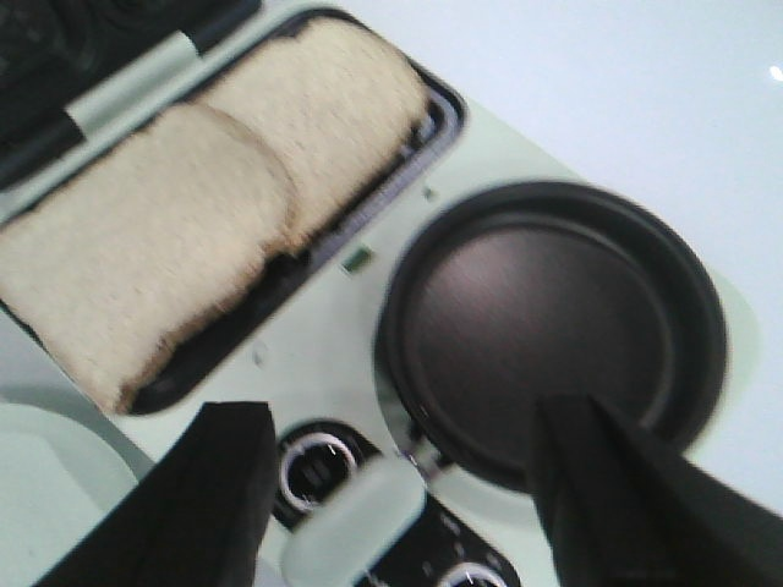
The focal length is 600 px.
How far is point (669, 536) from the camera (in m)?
0.083
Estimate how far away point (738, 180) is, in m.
0.404
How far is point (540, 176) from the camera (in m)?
0.329
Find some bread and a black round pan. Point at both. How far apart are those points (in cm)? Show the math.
Bread: at (330, 94), depth: about 32.5 cm
Black round pan: at (542, 287), depth: about 30.9 cm
Gap in the image plane: about 15.1 cm
Depth gap = 32.5 - 30.9 = 1.6 cm
Straight-line distance = sqrt(gap in the image plane^2 + depth gap^2) = sqrt(15.1^2 + 1.6^2) = 15.2 cm
